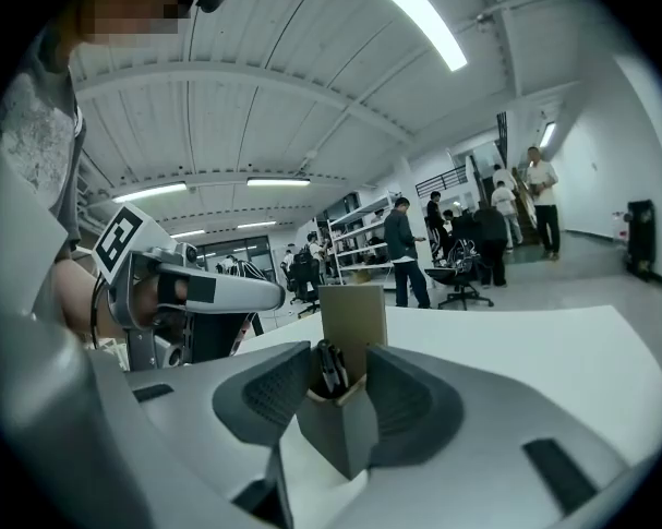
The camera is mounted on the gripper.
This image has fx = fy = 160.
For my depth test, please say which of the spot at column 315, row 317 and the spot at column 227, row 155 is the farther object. spot at column 227, row 155
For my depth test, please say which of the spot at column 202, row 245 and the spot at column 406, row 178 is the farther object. spot at column 202, row 245
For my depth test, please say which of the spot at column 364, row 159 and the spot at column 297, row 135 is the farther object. spot at column 364, row 159
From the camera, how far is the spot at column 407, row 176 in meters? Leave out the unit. 2.69
